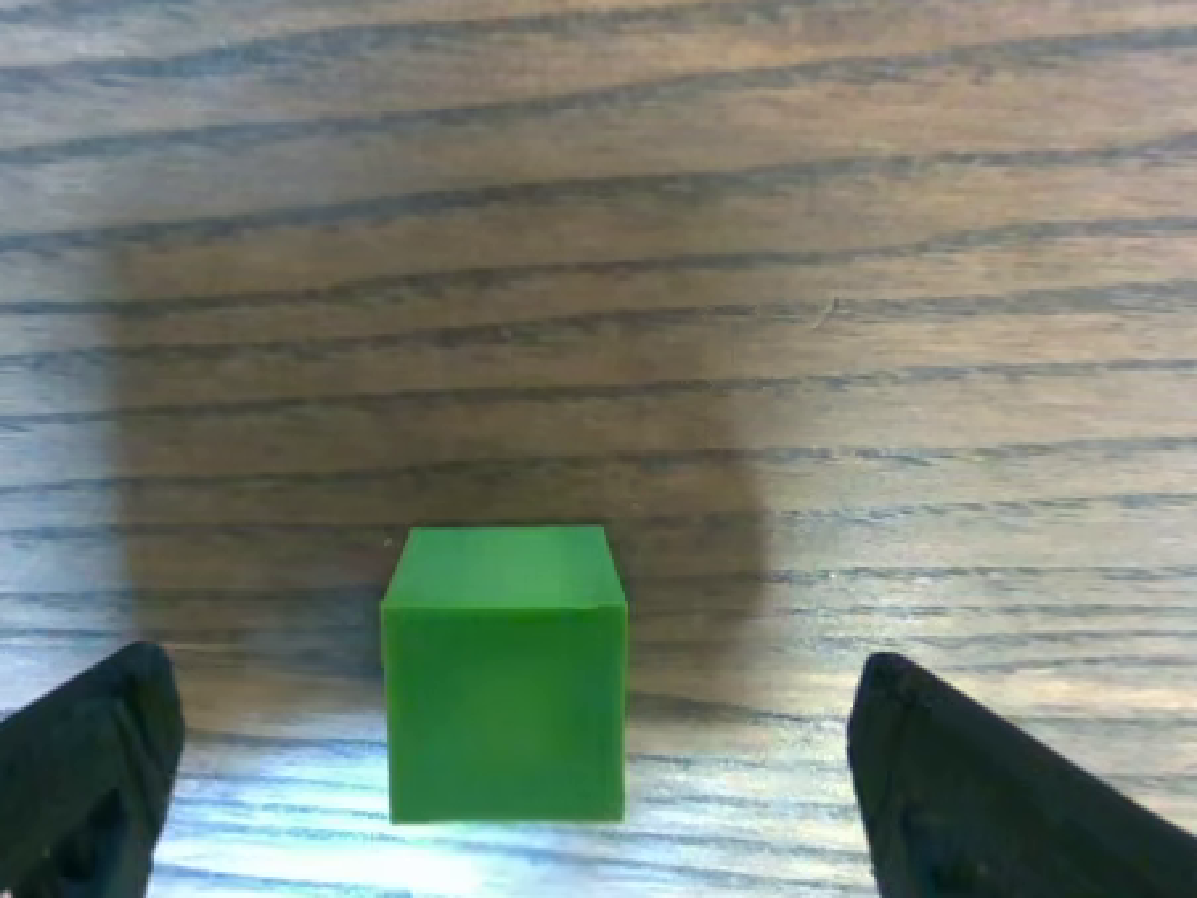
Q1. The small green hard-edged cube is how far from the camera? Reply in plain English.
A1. Depth: 10 centimeters.

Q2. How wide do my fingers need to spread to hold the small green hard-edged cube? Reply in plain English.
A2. 3 centimeters

